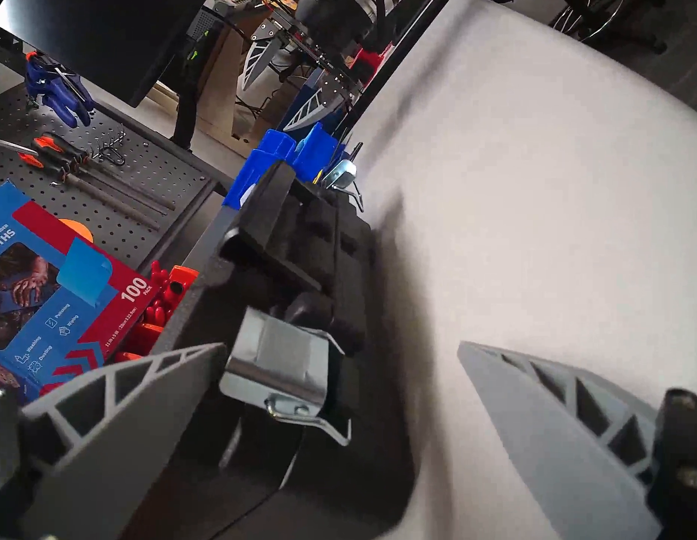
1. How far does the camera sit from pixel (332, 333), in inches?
About 5.7 in from the camera.
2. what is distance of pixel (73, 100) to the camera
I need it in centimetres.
60.2 cm, roughly.
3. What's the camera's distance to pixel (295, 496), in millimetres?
Depth: 110 mm.
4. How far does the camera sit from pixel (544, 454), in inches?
Somewhere near 2.9 in.
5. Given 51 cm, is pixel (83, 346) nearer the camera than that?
Yes.
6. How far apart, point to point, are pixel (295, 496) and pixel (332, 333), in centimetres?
Close to 5.8 cm.
